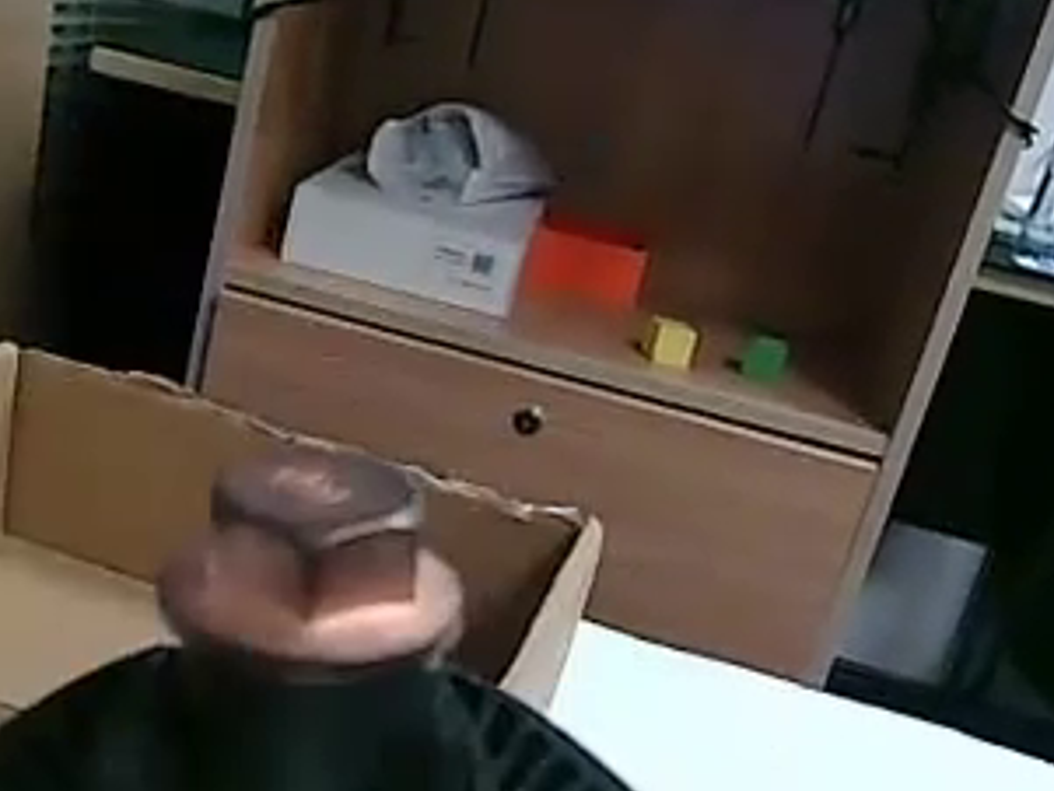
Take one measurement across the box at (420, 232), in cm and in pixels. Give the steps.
True span ≈ 18.7 cm
Edge pixels: (291, 199), (522, 258)
Apparent span = √((522 − 291)² + (258 − 199)²) = 238 px
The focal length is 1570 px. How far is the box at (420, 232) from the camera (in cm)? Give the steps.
Distance = focal length × true span / apparent span = 1570 × 18.7 / 238 = 123.4 cm
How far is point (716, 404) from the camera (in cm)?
113.5
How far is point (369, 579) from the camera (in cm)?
11.7
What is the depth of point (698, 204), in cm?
135.6
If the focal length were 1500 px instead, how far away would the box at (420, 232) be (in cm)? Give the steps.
Distance = focal length × true span / apparent span = 1500 × 18.7 / 238 = 117.9 cm
